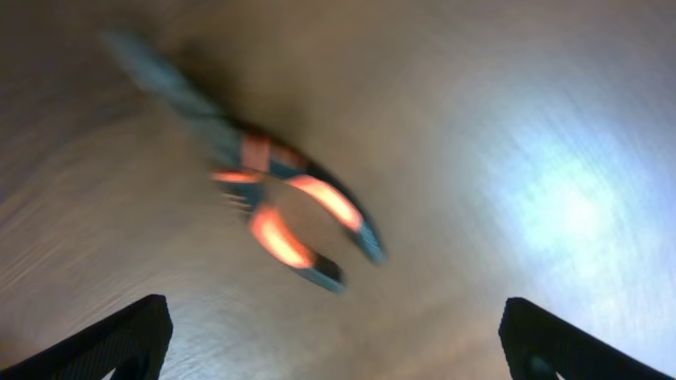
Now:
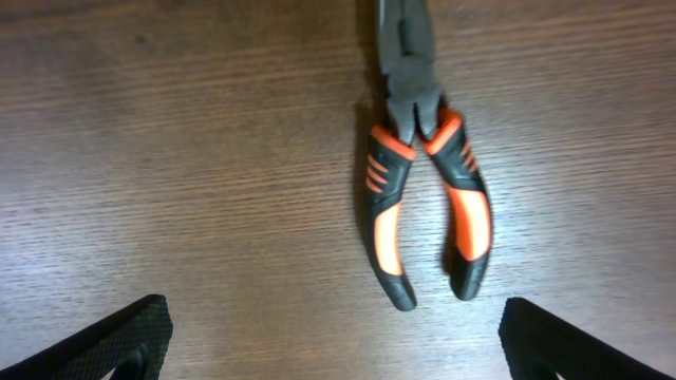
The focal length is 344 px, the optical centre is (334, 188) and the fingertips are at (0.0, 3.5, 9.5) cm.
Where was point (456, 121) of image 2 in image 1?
[266, 137]
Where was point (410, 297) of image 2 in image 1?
[335, 279]
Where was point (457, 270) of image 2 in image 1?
[358, 243]
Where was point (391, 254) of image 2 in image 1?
[290, 252]
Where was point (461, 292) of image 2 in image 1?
[374, 261]
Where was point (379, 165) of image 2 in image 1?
[236, 196]
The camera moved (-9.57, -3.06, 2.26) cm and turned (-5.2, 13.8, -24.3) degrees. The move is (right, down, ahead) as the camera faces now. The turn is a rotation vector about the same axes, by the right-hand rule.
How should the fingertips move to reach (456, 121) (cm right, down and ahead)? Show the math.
In image 1: (266, 137)
Lens distortion: small
With the camera's turn undone = (266, 137) rotated by (5.2, -13.8, 24.3) degrees = (212, 56)
Shift in x = 212 - 456 = -244 px
Pixels from centre = 212 - 334 = -122 px
Depth = (focal length * move right - pixels from centre * move ahead) / shift = (344 * (-9.57) - (-122) * 2.26) / (-244) = (-3292.08 - (-275.72)) / (-244) = -3016.36 / (-244) = 12.4 cm
Right of the camera = (x - centre x) * depth / focal length = (456 - 334) * 12.4 / 344 = 4.4 cm
Down from the camera = (y - centre y) * depth / focal length = (121 - 188) * 12.4 / 344 = -2.4 cm
Offset = (right, down, depth) - fingertips = (4.4, -2.4, 12.4) - (0.0, 3.5, 9.5) = (4.4, -5.9, 2.9) cm
Between the fingers? no
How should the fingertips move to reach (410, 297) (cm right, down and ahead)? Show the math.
In image 1: (335, 279)
Lens distortion: small
With the camera's turn undone = (335, 279) rotated by (5.2, -13.8, 24.3) degrees = (221, 225)
Shift in x = 221 - 410 = -189 px
Pixels from centre = 221 - 334 = -113 px
Depth = (focal length * move right - pixels from centre * move ahead) / shift = (344 * (-9.57) - (-113) * 2.26) / (-189) = (-3292.08 - (-255.38)) / (-189) = -3036.7 / (-189) = 16.1 cm
Right of the camera = (x - centre x) * depth / focal length = (410 - 334) * 16.1 / 344 = 3.6 cm
Down from the camera = (y - centre y) * depth / focal length = (297 - 188) * 16.1 / 344 = 5.1 cm
Offset = (right, down, depth) - fingertips = (3.6, 5.1, 16.1) - (0.0, 3.5, 9.5) = (3.6, 1.6, 6.6) cm
Between the fingers? no
